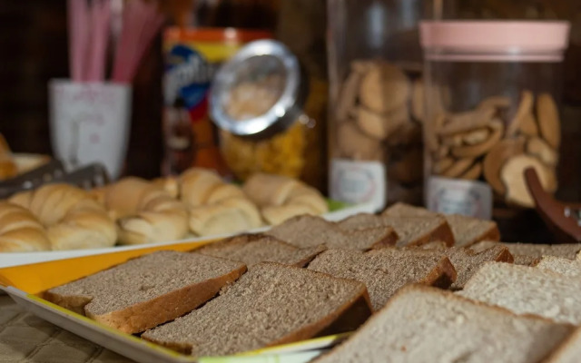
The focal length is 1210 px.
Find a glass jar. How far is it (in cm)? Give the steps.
Pixel: (490, 113)
Edge pixels: (479, 217), (501, 23)
Size in pixels = sqrt((501 - 479)**2 + (217 - 23)**2) = 195 px
True size ~ 14.2 cm
Depth = focal length * true size / size in pixels = 1210 * 14.2 / 195 = 88.1 cm
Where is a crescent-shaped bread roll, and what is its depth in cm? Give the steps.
Pixel: (69, 217)
Edge pixels: (18, 193), (115, 240)
Size in pixels = sqrt((115 - 18)**2 + (240 - 193)**2) = 108 px
True size ~ 7.6 cm
Depth = focal length * true size / size in pixels = 1210 * 7.6 / 108 = 85.1 cm
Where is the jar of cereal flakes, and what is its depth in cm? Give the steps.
Pixel: (266, 114)
Edge pixels: (246, 45), (288, 176)
Size in pixels = sqrt((288 - 246)**2 + (176 - 45)**2) = 138 px
True size ~ 12.0 cm
Depth = focal length * true size / size in pixels = 1210 * 12.0 / 138 = 105.2 cm
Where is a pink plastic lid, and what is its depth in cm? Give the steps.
Pixel: (497, 37)
Edge pixels: (421, 35), (566, 41)
Size in pixels = sqrt((566 - 421)**2 + (41 - 35)**2) = 145 px
True size ~ 10.4 cm
Depth = focal length * true size / size in pixels = 1210 * 10.4 / 145 = 86.8 cm
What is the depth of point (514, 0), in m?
0.99
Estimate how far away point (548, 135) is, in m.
0.87
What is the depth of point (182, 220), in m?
0.86
